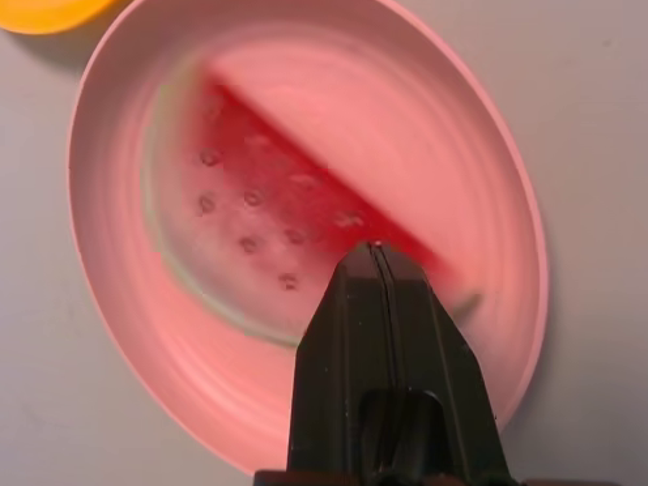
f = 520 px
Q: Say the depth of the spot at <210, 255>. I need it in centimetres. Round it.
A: 21cm
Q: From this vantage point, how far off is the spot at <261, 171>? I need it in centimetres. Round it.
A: 20cm
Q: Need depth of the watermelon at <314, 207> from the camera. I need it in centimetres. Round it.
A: 19cm
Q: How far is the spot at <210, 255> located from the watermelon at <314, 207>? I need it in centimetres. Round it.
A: 5cm
